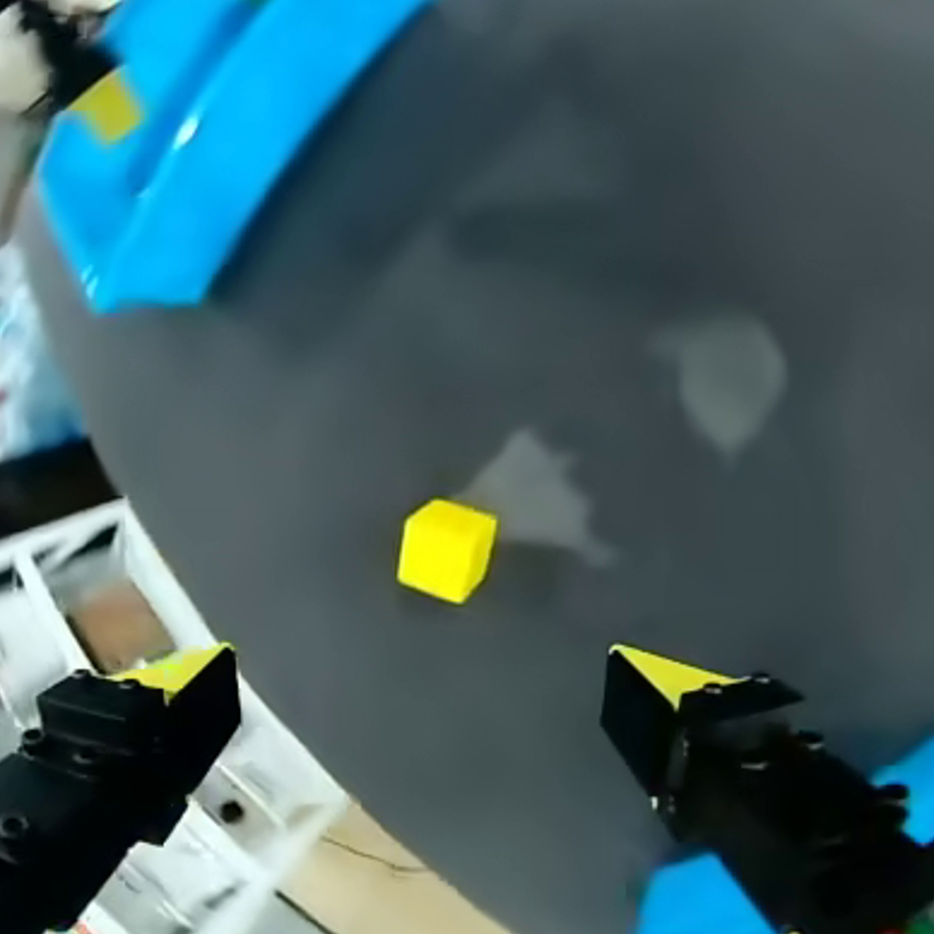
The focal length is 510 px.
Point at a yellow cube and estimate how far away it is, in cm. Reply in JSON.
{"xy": [446, 550], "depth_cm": 20.1}
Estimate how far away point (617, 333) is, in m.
0.180
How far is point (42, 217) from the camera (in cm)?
37.4
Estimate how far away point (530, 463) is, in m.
0.208
